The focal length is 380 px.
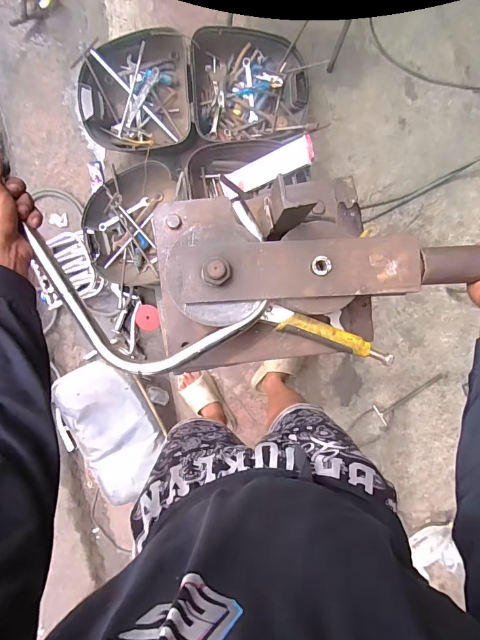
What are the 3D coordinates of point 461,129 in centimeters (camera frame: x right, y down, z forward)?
(82.0, -70.7, 142.4)

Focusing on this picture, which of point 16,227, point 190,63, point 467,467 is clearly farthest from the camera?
point 190,63

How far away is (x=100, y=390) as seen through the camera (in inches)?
49.33

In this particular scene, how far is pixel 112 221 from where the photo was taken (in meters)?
1.357

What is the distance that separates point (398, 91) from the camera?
140.9 cm

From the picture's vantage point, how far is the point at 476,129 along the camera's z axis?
4.679 ft

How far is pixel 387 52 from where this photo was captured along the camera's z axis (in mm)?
1399

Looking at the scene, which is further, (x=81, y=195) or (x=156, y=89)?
(x=81, y=195)

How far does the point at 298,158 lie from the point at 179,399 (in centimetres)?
93.8

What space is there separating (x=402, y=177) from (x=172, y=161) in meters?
0.840

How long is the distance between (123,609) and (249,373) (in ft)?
4.051

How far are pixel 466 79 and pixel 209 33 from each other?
964mm

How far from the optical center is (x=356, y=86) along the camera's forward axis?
1397mm

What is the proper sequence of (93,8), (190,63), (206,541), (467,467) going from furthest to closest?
(93,8) > (190,63) > (467,467) > (206,541)

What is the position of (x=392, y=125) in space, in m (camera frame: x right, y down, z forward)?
(0.557, -0.713, 1.406)

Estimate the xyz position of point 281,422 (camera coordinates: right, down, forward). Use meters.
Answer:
(0.086, 0.217, 0.810)

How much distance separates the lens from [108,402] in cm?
126.4

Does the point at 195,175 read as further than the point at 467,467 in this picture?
Yes

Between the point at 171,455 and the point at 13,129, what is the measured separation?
4.907ft

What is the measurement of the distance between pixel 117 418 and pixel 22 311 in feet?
3.083

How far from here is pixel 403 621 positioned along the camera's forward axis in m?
0.206

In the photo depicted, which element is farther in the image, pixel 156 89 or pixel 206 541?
pixel 156 89

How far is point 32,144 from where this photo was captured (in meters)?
1.506
